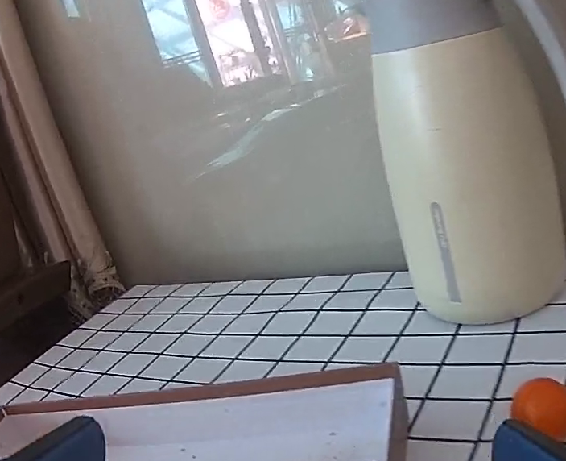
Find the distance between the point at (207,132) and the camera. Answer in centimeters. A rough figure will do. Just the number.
70

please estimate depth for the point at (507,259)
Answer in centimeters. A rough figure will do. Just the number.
43

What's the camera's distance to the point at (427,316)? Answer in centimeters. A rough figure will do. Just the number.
49

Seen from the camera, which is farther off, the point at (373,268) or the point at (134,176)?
point at (134,176)

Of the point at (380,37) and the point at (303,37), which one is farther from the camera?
point at (303,37)

